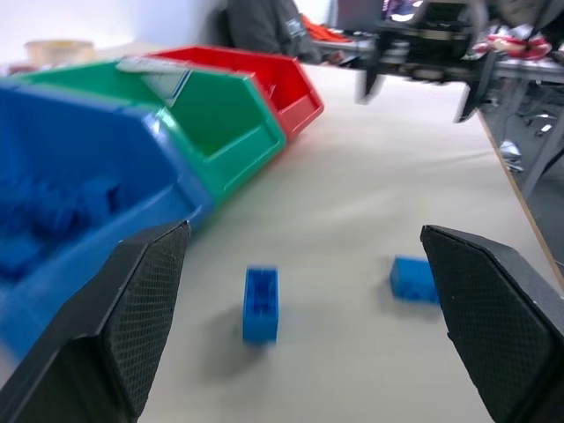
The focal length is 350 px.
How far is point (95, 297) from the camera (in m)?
0.061
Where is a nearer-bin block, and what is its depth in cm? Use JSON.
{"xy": [261, 302], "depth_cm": 16.5}
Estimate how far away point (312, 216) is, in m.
0.263
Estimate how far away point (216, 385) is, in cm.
14.9
